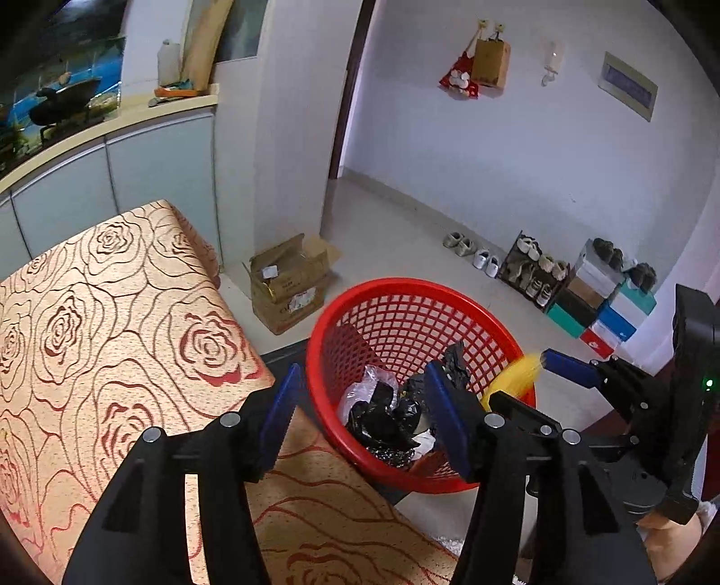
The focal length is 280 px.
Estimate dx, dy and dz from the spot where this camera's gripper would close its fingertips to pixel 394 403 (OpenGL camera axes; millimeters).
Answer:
(26, -43, -67)

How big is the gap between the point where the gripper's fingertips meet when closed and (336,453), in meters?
0.062

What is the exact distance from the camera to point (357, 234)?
160.1cm

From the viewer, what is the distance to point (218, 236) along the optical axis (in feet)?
3.363

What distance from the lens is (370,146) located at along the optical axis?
196.2 cm

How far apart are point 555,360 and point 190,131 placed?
1.033 metres

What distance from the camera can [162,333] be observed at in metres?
0.172

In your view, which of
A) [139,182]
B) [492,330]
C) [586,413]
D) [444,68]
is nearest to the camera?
[492,330]

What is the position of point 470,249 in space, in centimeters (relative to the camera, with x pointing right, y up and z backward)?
(70.6, 31.7, -165.4)

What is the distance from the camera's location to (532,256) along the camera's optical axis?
138.9 centimetres

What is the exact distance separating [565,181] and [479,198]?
614mm

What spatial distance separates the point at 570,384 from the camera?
1101mm

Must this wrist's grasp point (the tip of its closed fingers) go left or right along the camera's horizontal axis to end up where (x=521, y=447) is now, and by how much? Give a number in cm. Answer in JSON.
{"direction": "right", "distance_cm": 4.6}

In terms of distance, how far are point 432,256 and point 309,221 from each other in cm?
84.9

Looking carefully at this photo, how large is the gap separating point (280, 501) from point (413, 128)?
2.072m

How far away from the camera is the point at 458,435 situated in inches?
2.98

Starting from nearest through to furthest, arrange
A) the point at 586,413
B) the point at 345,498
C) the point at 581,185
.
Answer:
the point at 345,498, the point at 586,413, the point at 581,185

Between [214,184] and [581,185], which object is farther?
[581,185]

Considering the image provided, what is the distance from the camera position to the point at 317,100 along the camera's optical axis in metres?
0.676

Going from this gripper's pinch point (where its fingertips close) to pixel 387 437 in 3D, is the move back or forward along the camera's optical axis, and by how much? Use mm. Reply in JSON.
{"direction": "forward", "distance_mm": 61}

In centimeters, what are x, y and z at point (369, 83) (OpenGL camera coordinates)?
(7.6, 164.4, -164.6)

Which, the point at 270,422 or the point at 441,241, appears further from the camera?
the point at 441,241

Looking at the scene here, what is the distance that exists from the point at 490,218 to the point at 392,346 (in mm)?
1668

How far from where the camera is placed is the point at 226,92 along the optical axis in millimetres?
595

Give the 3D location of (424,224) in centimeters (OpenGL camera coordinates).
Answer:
(45.5, 52.3, -186.7)

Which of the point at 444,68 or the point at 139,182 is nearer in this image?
the point at 139,182

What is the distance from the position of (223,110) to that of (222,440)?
94.3 cm
